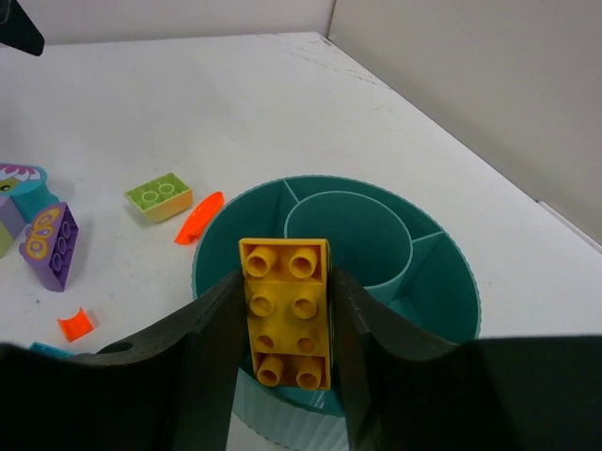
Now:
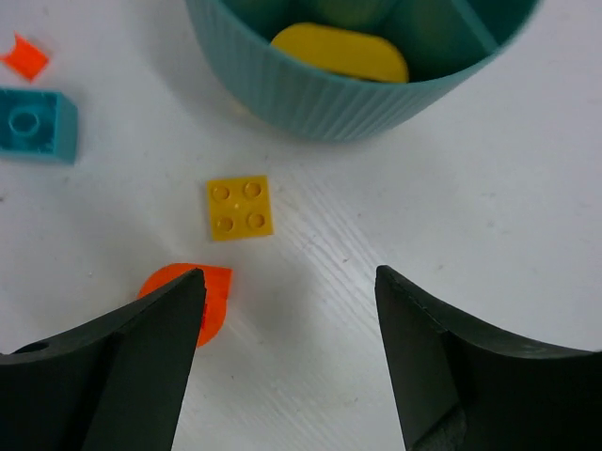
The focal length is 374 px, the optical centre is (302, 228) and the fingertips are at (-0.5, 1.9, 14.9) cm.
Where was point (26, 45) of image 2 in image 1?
[83, 316]
